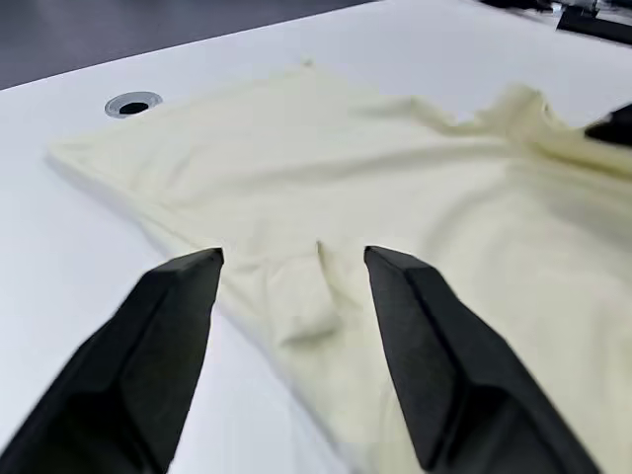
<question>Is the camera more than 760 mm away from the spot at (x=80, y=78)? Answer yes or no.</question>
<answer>No.</answer>
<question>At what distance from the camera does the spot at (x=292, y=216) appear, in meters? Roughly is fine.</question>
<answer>0.24</answer>
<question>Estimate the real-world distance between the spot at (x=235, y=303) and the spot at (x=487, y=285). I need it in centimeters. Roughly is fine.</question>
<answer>16</answer>
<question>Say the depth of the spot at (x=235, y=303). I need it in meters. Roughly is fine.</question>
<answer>0.18</answer>
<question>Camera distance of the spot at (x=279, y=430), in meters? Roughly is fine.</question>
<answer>0.14</answer>
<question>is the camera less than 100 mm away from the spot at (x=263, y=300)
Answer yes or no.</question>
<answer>No.</answer>
